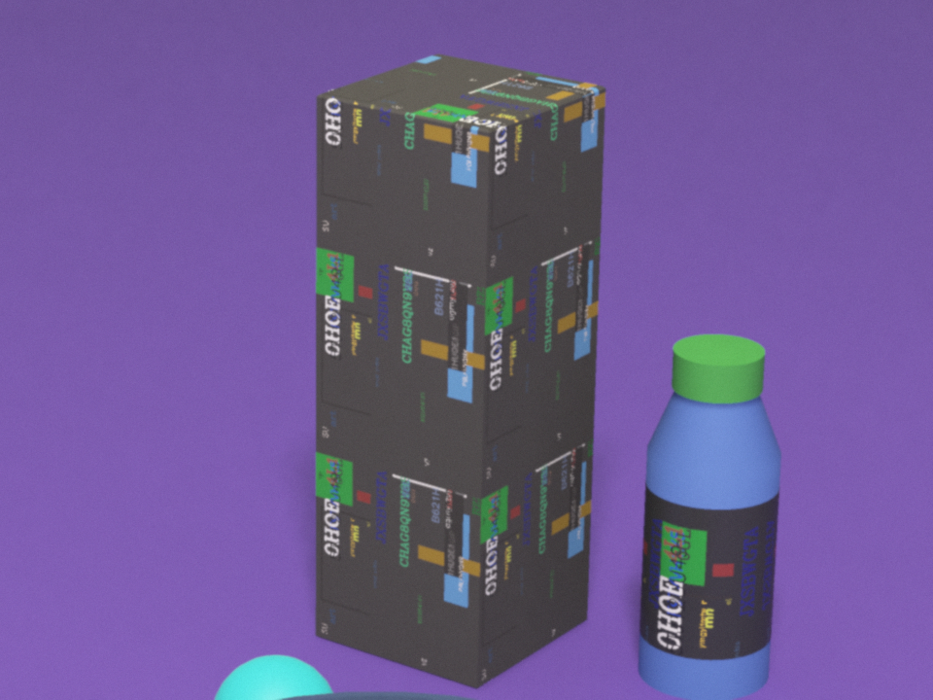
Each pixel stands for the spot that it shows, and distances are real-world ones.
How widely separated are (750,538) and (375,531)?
0.415ft

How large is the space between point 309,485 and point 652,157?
1.582 feet

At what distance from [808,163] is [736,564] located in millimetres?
635

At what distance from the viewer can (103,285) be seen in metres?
1.412

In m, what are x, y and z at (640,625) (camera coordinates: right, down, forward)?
(0.059, 0.093, 1.037)

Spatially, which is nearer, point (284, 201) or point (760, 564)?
point (760, 564)

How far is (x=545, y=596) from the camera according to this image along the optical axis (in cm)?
105.4

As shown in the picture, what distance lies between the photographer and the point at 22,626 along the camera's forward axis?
107.0 centimetres

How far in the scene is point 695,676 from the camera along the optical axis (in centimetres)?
102.3

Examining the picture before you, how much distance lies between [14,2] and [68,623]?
90.8cm

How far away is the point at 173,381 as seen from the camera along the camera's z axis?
4.257 feet

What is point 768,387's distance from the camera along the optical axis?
4.278 ft

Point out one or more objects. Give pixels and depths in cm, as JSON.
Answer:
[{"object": "bottle", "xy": [710, 526], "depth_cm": 100.4}]

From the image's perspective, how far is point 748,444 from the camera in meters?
1.001

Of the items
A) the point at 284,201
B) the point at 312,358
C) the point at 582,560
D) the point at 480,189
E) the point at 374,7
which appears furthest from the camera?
the point at 374,7

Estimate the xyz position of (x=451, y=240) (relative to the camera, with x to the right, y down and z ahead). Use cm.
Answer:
(-0.5, -3.5, 98.4)

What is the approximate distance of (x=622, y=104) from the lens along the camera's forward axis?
1.718m
